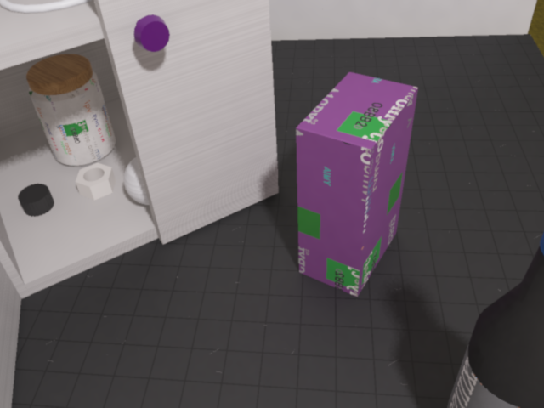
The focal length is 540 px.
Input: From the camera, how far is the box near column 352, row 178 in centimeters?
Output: The photo places the box near column 352, row 178 at a depth of 42.8 cm.
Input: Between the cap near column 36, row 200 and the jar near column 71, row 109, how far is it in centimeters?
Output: The 3D distance between the jar near column 71, row 109 and the cap near column 36, row 200 comes to 11.1 cm.
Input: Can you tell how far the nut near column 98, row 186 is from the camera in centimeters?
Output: Relative to the camera, the nut near column 98, row 186 sits at a depth of 60.7 cm.
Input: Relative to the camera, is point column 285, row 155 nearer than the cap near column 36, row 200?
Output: nope
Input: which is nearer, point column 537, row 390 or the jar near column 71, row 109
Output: Point column 537, row 390 and the jar near column 71, row 109 differ in depth, and the closer of them is point column 537, row 390.
